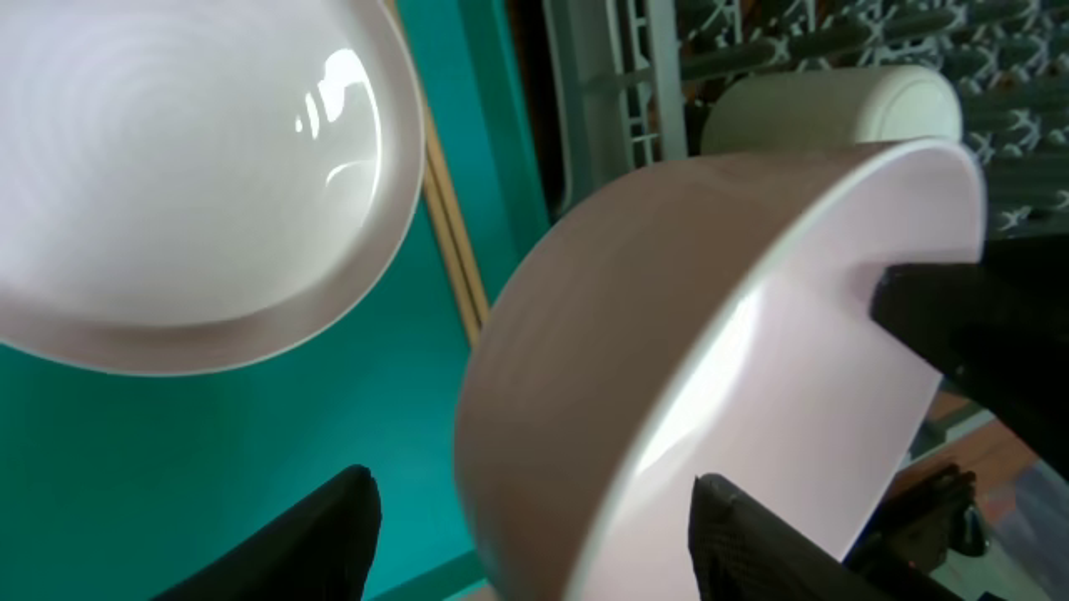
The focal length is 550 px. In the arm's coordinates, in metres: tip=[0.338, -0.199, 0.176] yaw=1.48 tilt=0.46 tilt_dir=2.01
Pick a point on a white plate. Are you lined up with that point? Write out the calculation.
White plate: at (212, 119)
Going straight down, the gripper lands at: (384, 291)
Offset right in the image ~ -0.063 m
Offset up in the image ~ 0.075 m
Image right, in the arm's axes = (cos(yaw), sin(yaw)) = (cos(1.48), sin(1.48)) = (0.091, 0.996)
Image up, in the arm's axes = (-sin(yaw), cos(yaw)) = (-0.996, 0.091)
Move = offset right * image right + offset up * image up = -0.063 * (0.091, 0.996) + 0.075 * (-0.996, 0.091) = (-0.080, -0.056) m
New position = tip + move = (0.338, -0.199) + (-0.080, -0.056) = (0.258, -0.255) m
Distance to move = sqrt((-0.080)**2 + (-0.056)**2) = 0.098 m
Lined up (within 0.02 m)? 0.098 >= 0.02, so no
